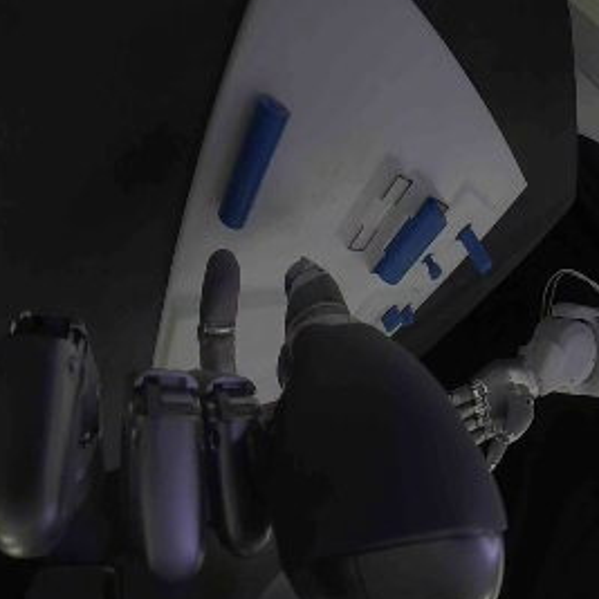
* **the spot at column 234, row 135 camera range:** 0.12 metres.
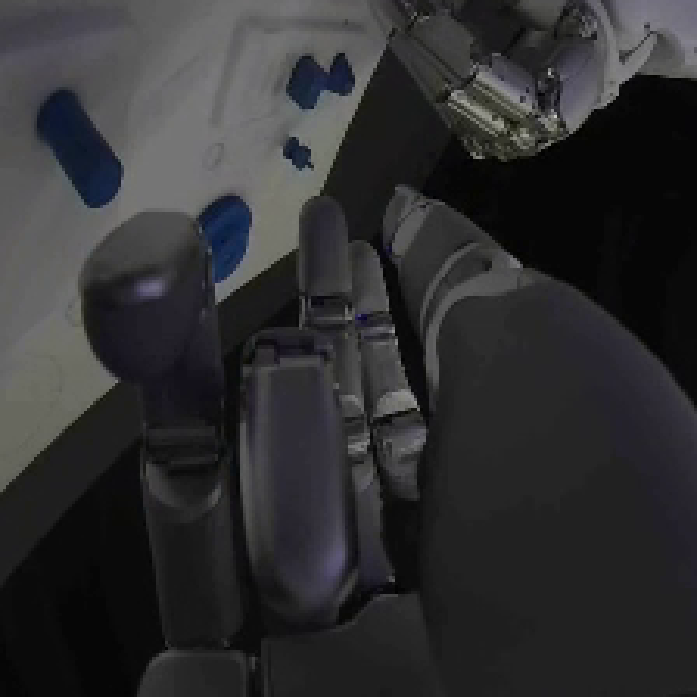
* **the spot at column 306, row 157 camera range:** 0.30 metres.
